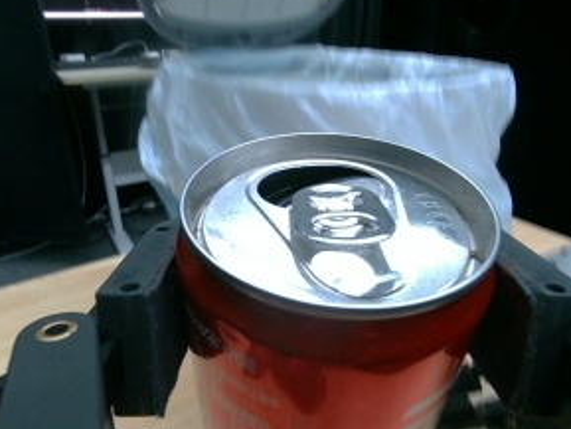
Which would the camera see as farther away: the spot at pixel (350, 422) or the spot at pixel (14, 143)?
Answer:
the spot at pixel (14, 143)
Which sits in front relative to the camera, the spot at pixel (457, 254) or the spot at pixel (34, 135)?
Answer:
the spot at pixel (457, 254)
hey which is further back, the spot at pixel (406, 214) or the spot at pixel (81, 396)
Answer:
the spot at pixel (406, 214)
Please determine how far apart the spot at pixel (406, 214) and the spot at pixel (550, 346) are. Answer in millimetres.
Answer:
about 33 millimetres
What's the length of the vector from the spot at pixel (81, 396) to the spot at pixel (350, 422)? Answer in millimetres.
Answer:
about 42 millimetres
